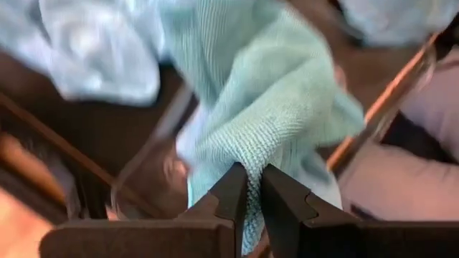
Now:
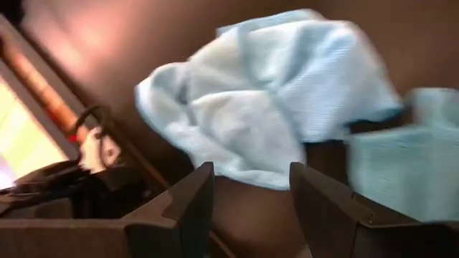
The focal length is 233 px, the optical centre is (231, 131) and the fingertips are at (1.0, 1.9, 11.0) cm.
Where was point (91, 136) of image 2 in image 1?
out of view
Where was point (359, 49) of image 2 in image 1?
out of view
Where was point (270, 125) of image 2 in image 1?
[126, 41]
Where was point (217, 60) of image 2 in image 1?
out of view
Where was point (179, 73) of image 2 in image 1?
out of view
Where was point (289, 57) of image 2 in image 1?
out of view
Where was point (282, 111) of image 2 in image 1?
[134, 27]
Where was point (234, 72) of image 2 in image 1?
out of view
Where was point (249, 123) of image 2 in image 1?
[108, 40]
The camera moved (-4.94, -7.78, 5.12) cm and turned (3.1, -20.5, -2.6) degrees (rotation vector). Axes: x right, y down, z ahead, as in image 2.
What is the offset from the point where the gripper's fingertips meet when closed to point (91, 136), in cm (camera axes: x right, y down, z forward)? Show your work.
Same point in image 1: out of view, so can't triangulate
Depth by eye: about 29.5 cm
Right of the camera: about -17.9 cm
Down from the camera: about 0.6 cm
From the fingertips = (right, down, depth) - fingertips = (-17.9, 0.6, 29.5) - (1.0, 1.9, 11.0) = (-18.9, -1.3, 18.5) cm
Between the fingers? no
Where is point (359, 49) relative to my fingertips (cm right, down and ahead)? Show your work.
Same point in image 1: out of view, so can't triangulate
Depth by eye: about 18.4 cm
Right of the camera: about 10.2 cm
Down from the camera: about -6.6 cm
From the fingertips = (right, down, depth) - fingertips = (10.2, -6.6, 18.4) - (1.0, 1.9, 11.0) = (9.2, -8.5, 7.4) cm
Between the fingers? no
